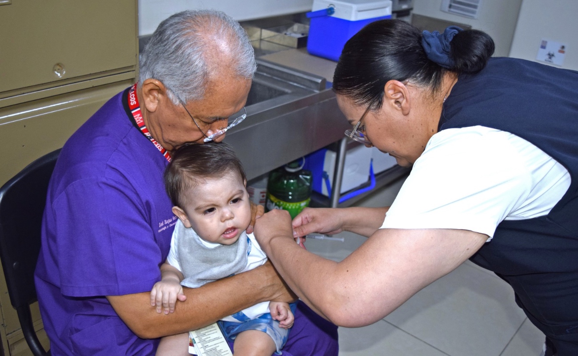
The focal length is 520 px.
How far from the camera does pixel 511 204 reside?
99 cm

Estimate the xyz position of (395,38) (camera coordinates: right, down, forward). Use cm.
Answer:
(25, -32, 119)

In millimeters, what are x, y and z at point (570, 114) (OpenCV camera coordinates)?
(576, -131, 1055)

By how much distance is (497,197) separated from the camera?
97 cm

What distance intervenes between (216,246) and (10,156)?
780 mm

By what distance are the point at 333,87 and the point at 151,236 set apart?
1.90ft

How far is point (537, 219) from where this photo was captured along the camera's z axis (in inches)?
41.9

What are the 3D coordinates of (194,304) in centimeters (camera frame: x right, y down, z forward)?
(-23, 30, 124)

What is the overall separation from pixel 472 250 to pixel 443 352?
155 cm

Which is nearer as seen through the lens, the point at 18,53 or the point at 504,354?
the point at 18,53

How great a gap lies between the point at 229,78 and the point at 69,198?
1.44 feet

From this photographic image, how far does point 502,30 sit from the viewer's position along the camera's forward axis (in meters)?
3.43

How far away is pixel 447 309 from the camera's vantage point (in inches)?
104

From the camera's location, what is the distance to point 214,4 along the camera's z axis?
2.66m

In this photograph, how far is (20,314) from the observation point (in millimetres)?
1354

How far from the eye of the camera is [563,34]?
289 cm

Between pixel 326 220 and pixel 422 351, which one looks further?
pixel 422 351

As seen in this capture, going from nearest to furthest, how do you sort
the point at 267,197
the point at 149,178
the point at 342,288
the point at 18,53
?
the point at 342,288
the point at 149,178
the point at 18,53
the point at 267,197

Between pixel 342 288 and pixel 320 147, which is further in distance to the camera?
pixel 320 147

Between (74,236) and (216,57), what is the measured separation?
0.50m

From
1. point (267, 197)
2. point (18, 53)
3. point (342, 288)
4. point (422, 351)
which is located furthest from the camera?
point (267, 197)

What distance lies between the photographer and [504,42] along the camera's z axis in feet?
11.3

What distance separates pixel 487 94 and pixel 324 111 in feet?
4.81
